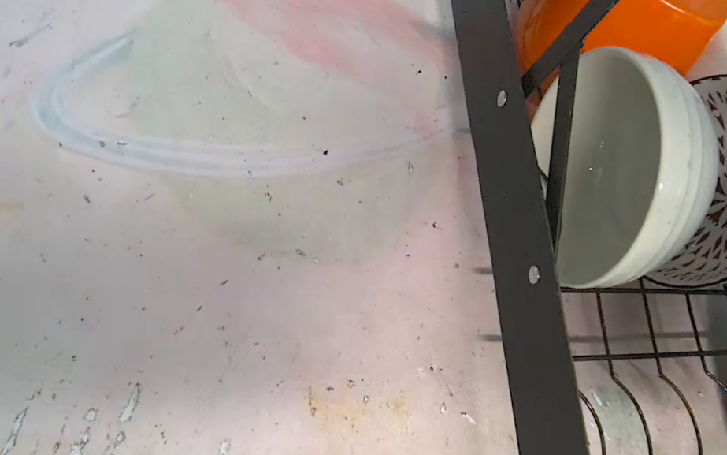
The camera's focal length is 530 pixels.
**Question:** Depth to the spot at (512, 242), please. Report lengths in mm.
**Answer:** Maybe 273 millimetres.

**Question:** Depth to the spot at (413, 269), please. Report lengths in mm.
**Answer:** Maybe 301 millimetres.

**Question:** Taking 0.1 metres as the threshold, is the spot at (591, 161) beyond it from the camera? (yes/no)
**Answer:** Yes

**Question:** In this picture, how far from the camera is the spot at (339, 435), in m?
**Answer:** Roughly 0.256 metres.

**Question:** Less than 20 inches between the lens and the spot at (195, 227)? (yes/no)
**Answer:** Yes

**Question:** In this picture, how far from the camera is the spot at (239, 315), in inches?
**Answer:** Roughly 10.4 inches.

